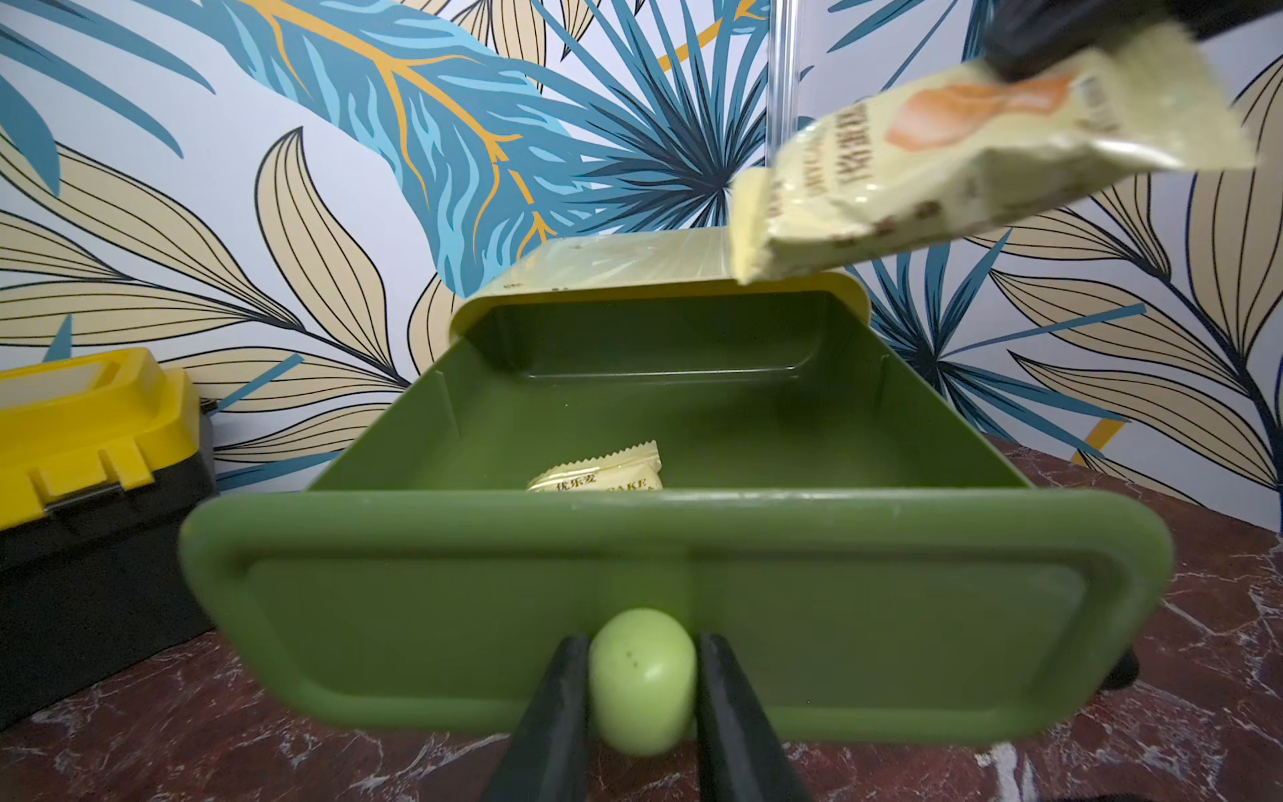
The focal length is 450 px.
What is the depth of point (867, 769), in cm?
23.2
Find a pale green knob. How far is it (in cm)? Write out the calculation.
Pixel: (643, 649)
Edge pixels: (589, 682), (695, 682)
Size in the image = 695 - 589 = 106 px
True size: about 1.9 cm
Distance = focal length * true size / size in the image = 450 * 1.9 / 106 = 8.1 cm
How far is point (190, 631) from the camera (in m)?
0.33
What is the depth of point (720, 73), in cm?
64.5
